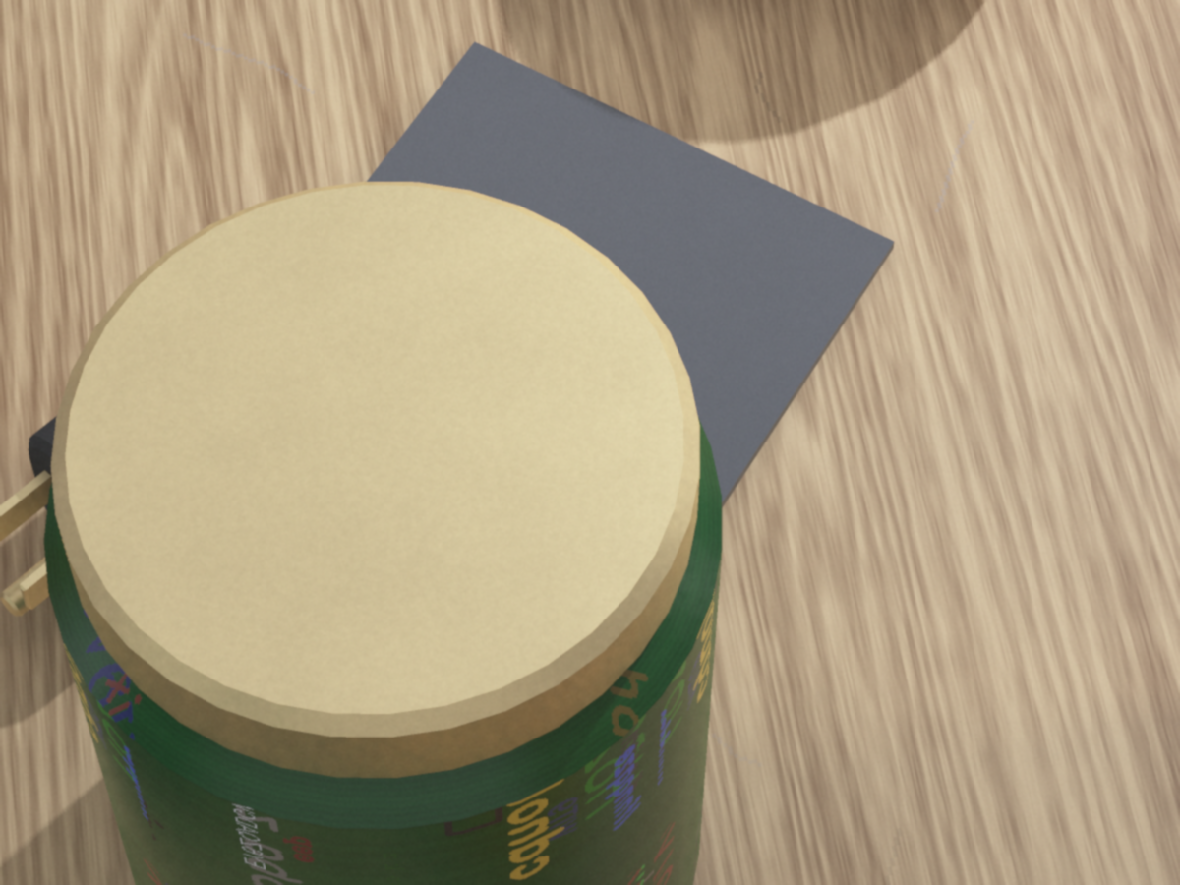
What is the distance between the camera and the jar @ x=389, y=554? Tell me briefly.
About 38.3 cm.
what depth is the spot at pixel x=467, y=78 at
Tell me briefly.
Looks like 56.8 cm.
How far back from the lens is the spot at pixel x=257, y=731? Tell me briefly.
Approximately 37.6 cm.
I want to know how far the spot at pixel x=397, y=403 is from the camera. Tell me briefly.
It's about 39.3 cm away.
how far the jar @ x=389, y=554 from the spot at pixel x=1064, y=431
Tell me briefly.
Approximately 18.2 cm.
